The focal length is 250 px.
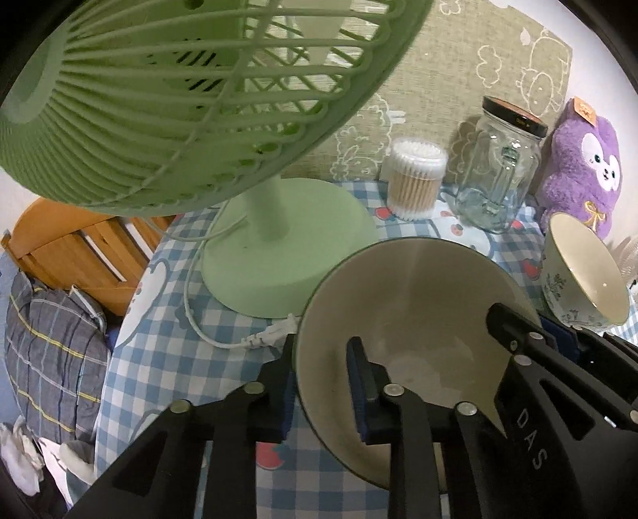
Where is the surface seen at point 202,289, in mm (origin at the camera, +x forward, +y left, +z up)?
(203, 108, -9)

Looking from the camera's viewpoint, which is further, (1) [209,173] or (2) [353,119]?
(2) [353,119]

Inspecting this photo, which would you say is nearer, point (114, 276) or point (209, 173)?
point (209, 173)

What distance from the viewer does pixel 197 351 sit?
0.549ft

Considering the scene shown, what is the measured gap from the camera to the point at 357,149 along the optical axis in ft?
0.830

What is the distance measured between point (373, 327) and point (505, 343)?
8.1cm

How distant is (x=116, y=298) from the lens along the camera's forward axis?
1.612ft

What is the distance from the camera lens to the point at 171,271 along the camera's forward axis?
21.9 cm

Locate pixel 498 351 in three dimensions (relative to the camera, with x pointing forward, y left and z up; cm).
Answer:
(11.7, -10.8, -4.4)

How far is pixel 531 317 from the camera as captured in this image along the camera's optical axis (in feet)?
0.308

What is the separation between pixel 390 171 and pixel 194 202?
0.624ft

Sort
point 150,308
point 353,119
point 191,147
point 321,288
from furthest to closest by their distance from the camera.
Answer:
point 353,119 → point 150,308 → point 321,288 → point 191,147

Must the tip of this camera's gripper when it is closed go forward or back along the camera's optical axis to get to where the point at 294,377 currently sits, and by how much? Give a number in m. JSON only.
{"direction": "back", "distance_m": 0.041}

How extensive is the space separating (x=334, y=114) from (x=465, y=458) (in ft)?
0.354

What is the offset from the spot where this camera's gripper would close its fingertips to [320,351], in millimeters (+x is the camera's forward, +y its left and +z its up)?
(-21, 0, 1)

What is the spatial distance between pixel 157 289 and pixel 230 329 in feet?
0.335

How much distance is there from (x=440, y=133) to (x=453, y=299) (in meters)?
0.209

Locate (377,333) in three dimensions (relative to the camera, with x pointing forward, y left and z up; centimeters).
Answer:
(14.6, -3.4, -3.4)

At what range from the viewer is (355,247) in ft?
0.656

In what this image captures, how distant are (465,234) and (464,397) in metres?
0.170

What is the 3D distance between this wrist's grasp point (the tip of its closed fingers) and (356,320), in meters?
0.023

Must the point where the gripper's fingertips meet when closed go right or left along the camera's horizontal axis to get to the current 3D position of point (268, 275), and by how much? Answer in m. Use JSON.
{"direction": "left", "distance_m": 0.041}

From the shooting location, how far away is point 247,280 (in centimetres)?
18.5

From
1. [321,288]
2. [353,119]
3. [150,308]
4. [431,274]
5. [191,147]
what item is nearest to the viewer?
[191,147]

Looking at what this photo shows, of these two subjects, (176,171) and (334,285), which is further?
(334,285)

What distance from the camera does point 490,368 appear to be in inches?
4.70

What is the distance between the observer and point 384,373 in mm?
87
